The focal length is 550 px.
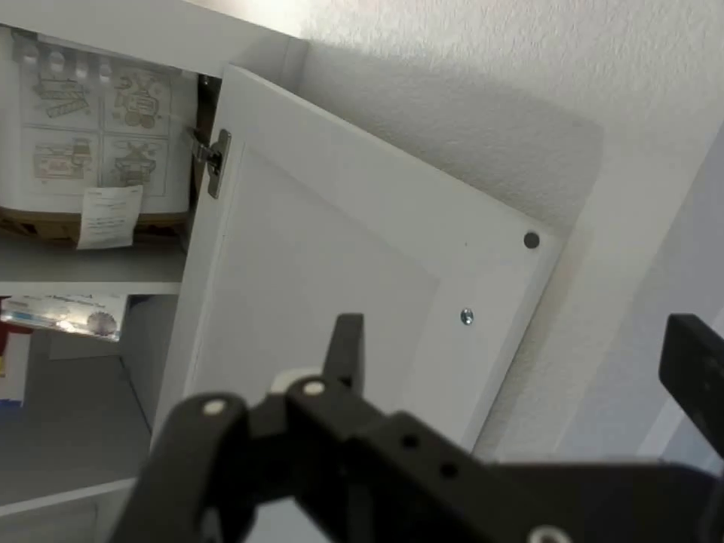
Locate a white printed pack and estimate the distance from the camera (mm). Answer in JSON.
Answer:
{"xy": [84, 136], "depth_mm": 544}

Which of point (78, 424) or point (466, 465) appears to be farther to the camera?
point (78, 424)

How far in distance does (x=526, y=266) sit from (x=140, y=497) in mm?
218

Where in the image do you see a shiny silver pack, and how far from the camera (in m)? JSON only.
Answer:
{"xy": [67, 313], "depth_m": 0.612}

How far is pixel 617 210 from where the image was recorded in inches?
11.56

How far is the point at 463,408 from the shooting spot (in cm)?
30.6

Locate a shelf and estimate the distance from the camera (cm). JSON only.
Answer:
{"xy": [48, 289], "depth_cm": 55.9}

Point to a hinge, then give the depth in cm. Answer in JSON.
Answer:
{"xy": [217, 163], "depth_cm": 52.5}

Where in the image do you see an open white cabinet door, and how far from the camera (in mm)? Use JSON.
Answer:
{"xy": [343, 241], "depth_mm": 394}

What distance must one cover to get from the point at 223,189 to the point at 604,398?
1.211 ft

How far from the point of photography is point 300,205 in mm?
434

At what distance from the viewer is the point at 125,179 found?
57.9 cm

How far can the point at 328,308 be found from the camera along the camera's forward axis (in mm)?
413

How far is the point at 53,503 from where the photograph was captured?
2.262 ft

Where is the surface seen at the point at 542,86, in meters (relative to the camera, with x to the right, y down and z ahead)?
(0.111, -0.114, 0.333)

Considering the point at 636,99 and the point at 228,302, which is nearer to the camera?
the point at 636,99

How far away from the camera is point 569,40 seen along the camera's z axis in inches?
12.51

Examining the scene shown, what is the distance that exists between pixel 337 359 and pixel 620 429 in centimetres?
23.4

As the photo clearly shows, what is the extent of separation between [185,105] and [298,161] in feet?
0.74

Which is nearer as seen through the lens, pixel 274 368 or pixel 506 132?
pixel 506 132

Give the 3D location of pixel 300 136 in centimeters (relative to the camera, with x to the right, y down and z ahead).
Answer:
(-4.5, -10.0, 41.8)

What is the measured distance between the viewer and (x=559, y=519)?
71 millimetres
